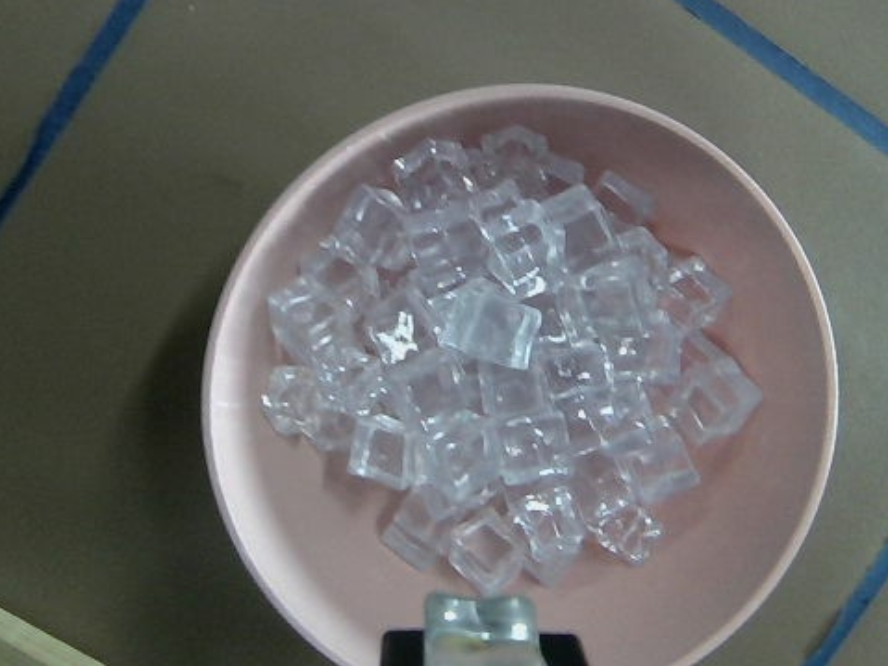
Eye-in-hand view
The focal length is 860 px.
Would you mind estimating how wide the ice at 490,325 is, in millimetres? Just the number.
21

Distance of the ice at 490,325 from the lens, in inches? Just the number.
11.0

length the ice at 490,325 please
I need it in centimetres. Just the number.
3.0

